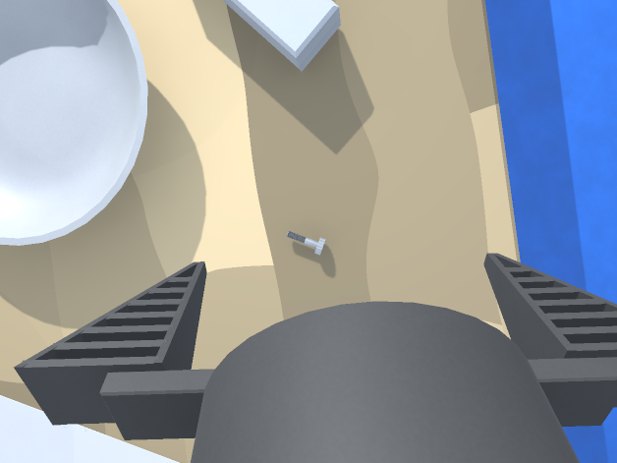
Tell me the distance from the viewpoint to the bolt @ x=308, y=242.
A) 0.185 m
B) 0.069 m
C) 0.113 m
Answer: A
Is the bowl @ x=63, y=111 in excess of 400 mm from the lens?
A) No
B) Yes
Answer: A
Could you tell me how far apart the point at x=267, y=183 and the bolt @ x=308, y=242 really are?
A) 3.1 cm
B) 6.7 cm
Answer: A
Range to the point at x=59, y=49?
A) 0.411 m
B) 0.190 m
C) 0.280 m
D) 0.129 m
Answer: B
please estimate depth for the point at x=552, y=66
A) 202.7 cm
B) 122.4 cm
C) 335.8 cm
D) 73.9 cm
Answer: D
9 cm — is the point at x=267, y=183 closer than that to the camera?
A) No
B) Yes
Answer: A
